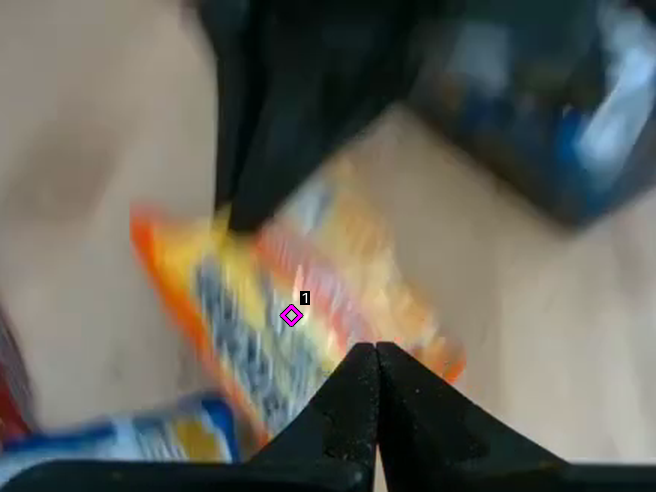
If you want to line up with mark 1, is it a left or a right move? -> left
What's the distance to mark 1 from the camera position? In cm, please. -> 19.6cm
